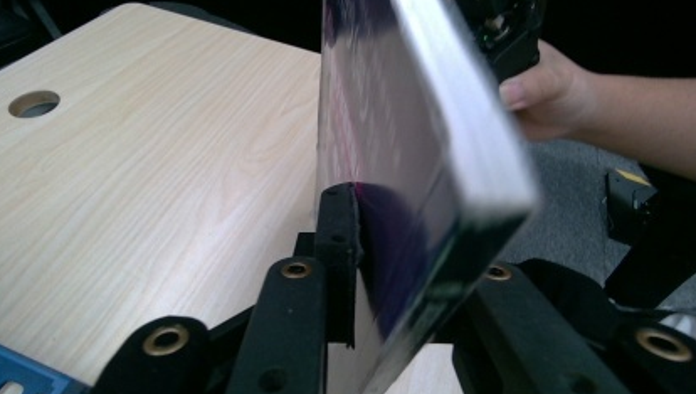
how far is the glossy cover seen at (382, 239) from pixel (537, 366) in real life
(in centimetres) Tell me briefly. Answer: Roughly 3.2 centimetres.
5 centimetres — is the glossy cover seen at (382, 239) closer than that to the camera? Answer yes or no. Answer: no
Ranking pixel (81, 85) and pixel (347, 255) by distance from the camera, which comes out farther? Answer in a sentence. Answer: Pixel (81, 85) sits farther back.
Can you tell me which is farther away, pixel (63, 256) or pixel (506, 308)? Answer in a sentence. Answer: Pixel (63, 256) is more distant.
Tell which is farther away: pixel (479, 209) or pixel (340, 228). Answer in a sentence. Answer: Pixel (340, 228) is further away.
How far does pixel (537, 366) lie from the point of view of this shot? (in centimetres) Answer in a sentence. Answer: That's 5.0 centimetres.
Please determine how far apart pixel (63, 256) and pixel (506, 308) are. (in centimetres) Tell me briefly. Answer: Roughly 35.6 centimetres in a straight line.
